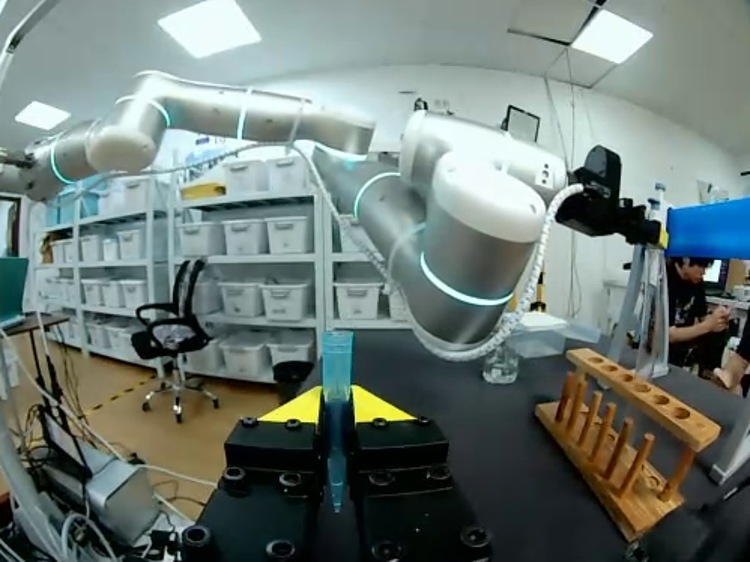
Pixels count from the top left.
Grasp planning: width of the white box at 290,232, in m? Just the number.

0.29

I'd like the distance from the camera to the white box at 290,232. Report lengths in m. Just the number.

2.00

